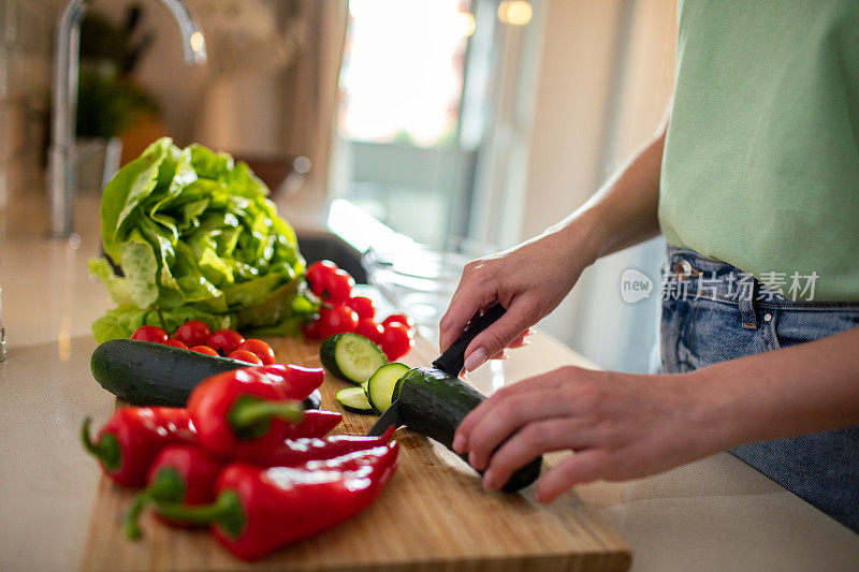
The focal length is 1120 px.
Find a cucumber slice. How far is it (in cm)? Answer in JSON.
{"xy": [351, 356], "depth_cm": 83.9}
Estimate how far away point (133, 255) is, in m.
0.87
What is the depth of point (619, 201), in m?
0.89
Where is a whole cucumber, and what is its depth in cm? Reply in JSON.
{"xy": [158, 371], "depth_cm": 71.6}
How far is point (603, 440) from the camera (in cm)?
60.5
